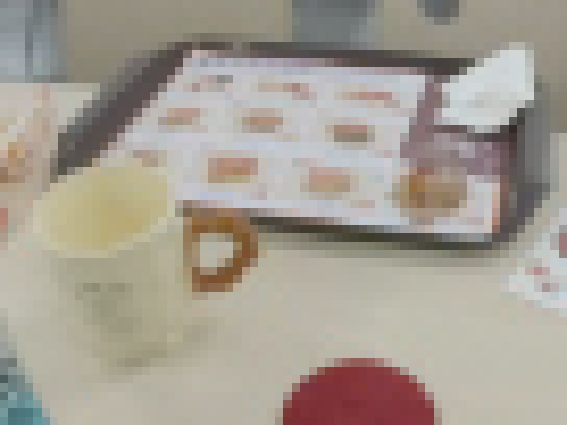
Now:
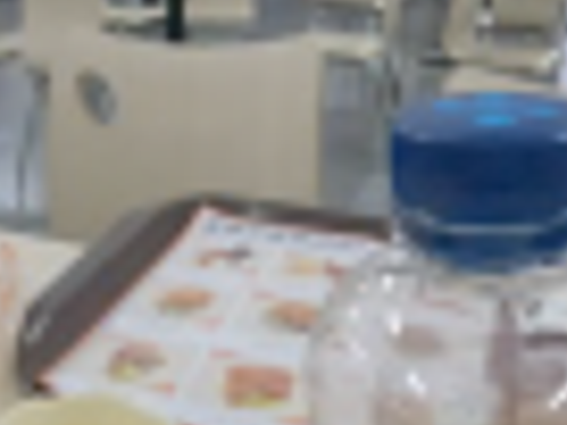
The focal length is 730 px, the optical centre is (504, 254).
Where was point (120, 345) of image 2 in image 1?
[132, 151]
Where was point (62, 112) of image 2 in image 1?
out of view
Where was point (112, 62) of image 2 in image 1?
out of view
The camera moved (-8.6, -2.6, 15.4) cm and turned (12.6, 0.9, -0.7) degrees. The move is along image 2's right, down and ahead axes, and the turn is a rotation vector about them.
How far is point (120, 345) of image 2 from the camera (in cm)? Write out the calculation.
Same point in image 1: (132, 151)
Lens distortion: too large to triangulate
Estimated depth: about 43.0 cm
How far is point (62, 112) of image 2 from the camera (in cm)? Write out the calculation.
Same point in image 1: out of view, so can't triangulate
Estimated depth: about 71.8 cm
